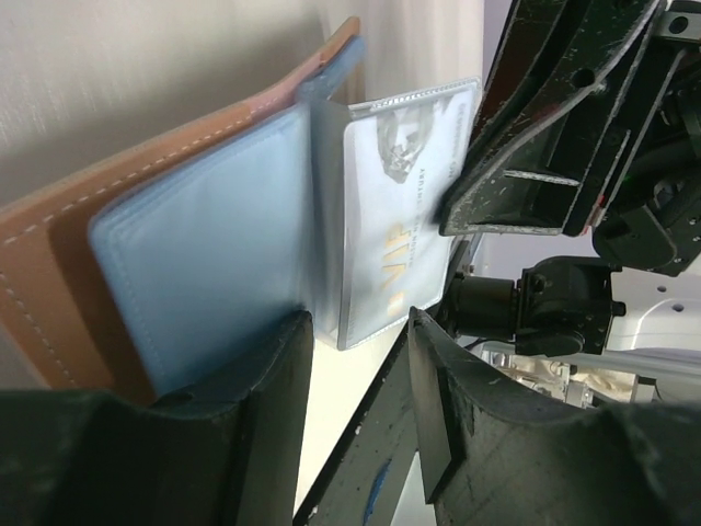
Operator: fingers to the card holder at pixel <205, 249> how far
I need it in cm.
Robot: 7.0cm
